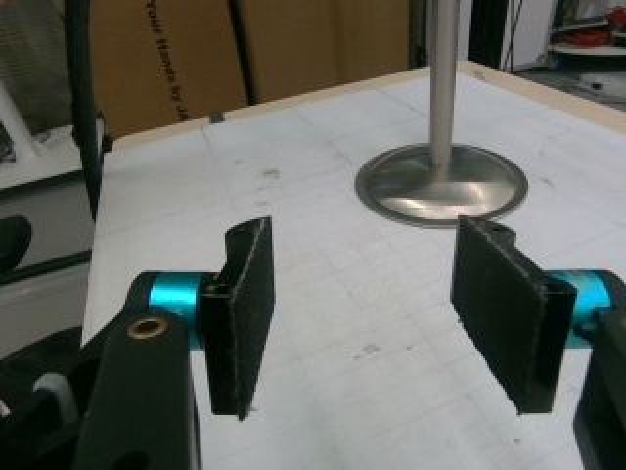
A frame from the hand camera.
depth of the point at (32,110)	245 cm
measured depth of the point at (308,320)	26 cm
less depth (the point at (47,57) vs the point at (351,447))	The point at (351,447)
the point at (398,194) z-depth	36 cm
